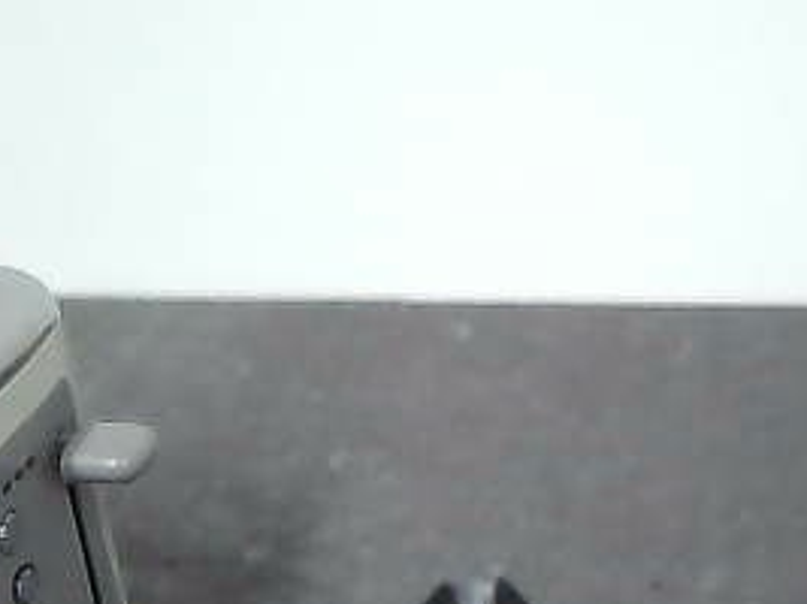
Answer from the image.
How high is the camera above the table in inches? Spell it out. fourteen inches
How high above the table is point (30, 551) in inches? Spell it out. four inches
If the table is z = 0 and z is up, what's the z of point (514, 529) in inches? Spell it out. zero inches
